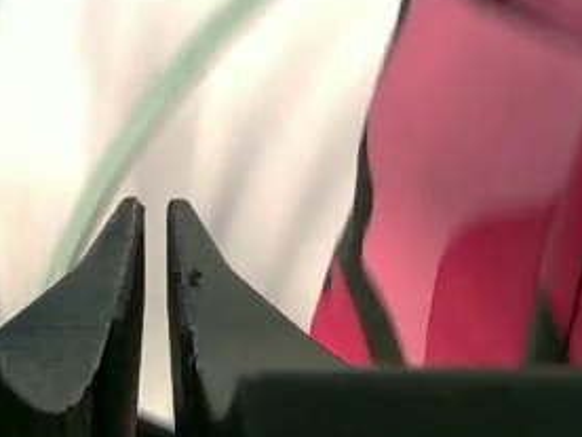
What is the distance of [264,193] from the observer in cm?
29.1

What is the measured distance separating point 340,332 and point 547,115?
0.067 meters

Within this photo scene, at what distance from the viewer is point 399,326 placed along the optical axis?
0.160 metres

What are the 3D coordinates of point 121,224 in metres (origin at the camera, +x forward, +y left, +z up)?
(0.130, 0.027, -0.001)

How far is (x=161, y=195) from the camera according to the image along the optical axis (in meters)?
0.339

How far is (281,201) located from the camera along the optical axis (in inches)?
11.23

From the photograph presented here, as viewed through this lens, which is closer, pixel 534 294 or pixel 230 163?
pixel 534 294

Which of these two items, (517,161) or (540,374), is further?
(517,161)

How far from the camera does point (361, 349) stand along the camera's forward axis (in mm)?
172

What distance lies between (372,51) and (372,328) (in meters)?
0.107

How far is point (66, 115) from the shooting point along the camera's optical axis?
0.396 metres

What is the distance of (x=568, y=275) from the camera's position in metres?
0.131

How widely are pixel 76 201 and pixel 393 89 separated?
0.271 metres

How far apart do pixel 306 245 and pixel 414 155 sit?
0.420 feet

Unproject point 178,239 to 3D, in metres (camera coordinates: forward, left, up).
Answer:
(0.123, 0.017, -0.003)

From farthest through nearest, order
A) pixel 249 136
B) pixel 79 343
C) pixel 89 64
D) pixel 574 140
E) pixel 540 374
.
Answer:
1. pixel 89 64
2. pixel 249 136
3. pixel 574 140
4. pixel 79 343
5. pixel 540 374

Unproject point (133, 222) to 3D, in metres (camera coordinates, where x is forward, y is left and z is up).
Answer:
(0.132, 0.025, -0.001)

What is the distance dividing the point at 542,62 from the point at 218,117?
186 millimetres

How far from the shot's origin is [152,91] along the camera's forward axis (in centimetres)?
33.7

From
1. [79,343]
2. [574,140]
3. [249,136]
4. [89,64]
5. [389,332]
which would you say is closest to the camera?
[79,343]

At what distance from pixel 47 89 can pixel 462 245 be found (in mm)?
313

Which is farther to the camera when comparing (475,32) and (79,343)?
(475,32)

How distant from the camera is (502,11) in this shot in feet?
0.461
